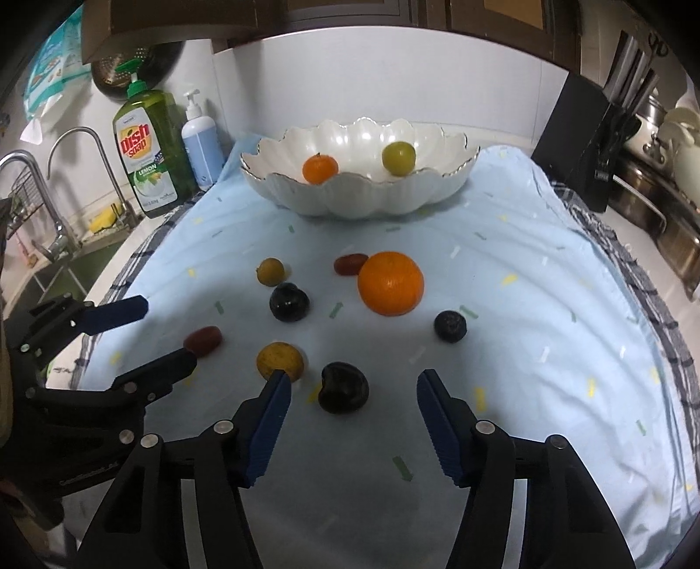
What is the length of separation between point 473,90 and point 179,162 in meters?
0.514

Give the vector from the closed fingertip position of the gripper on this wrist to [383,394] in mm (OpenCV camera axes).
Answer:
(16, 17, 18)

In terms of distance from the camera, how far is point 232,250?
249 millimetres

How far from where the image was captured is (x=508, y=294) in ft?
0.617

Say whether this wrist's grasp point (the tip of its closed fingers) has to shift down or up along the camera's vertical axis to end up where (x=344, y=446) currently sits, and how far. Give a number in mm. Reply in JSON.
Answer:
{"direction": "down", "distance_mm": 40}

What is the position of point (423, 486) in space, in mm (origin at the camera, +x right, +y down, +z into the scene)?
(35, 93, 109)

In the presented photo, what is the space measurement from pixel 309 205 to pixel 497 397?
8.38 inches

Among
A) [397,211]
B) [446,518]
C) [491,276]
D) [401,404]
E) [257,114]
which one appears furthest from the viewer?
[257,114]

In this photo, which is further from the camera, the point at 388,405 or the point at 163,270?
the point at 163,270

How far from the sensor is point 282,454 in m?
0.126

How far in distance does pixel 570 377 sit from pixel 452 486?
0.112m

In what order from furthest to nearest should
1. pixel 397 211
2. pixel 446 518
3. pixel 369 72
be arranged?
pixel 369 72 > pixel 397 211 > pixel 446 518

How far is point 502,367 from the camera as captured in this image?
0.150 meters

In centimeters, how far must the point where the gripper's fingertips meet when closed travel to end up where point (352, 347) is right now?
4.2

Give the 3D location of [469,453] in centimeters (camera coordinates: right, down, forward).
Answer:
(3.3, 4.4, 6.4)

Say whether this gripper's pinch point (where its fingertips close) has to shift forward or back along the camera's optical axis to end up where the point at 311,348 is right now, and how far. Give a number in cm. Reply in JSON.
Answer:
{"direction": "forward", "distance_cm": 4.2}

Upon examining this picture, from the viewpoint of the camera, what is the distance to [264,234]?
0.263 meters

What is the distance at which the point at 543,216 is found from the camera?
272mm

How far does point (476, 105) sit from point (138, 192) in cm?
60.8

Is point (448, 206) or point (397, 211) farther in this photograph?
point (448, 206)

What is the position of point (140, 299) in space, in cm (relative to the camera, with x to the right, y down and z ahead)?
(-15.0, -0.1, 14.6)

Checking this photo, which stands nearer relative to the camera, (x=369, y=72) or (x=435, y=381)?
(x=435, y=381)

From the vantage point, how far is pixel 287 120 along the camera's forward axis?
375mm

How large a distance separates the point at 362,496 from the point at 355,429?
39 millimetres

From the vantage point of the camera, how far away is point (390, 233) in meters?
0.249

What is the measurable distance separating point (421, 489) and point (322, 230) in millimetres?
233

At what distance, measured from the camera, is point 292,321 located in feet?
0.612
